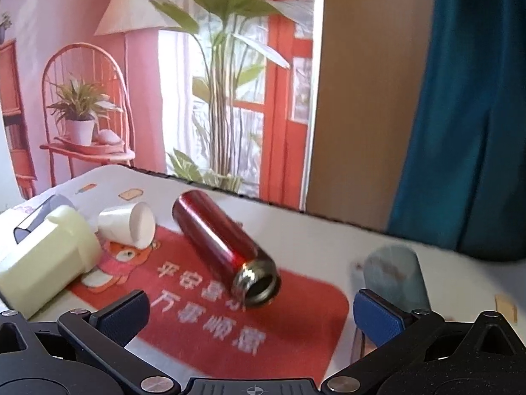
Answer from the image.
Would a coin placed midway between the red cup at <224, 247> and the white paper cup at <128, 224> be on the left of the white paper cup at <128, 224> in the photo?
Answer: no
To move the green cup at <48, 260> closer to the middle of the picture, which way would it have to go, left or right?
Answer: right
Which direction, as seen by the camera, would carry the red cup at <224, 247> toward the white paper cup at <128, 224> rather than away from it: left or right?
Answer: left
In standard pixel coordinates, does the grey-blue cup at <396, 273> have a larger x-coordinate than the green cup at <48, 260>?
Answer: yes
